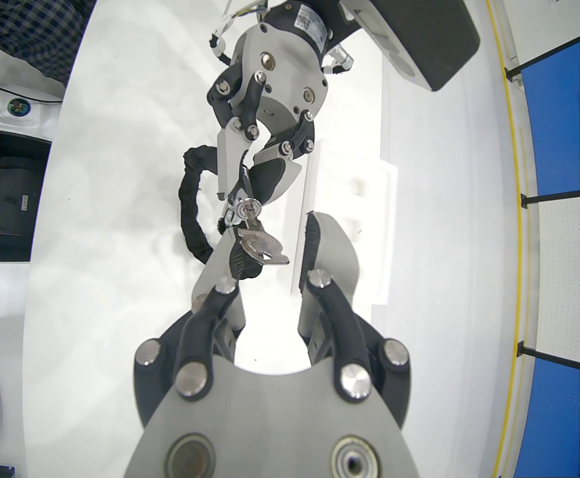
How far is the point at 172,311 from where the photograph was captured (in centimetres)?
34.4

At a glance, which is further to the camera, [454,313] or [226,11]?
[454,313]

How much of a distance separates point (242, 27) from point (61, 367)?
65.3cm

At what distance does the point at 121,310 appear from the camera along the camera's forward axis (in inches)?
12.50

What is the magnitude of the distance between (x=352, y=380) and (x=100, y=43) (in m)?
0.523

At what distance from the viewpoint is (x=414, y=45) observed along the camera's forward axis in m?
0.090

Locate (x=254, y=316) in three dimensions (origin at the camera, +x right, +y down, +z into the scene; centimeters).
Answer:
(-5.3, 15.7, 39.2)

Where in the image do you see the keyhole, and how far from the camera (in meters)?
[247,208], 0.153 meters

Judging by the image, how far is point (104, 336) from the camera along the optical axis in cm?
30.7

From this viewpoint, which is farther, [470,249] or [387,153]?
[470,249]

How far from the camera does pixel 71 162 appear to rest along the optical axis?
29.8 centimetres

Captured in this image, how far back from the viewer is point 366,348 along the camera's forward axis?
6.6 cm

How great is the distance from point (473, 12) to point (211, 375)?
360.5 cm

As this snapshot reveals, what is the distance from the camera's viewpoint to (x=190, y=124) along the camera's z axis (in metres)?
0.361

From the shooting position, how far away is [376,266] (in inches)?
17.87

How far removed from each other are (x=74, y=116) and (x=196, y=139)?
176 mm

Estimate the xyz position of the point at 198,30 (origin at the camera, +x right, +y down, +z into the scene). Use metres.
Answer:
(-0.154, -0.364, 0.370)

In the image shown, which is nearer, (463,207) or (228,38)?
(228,38)
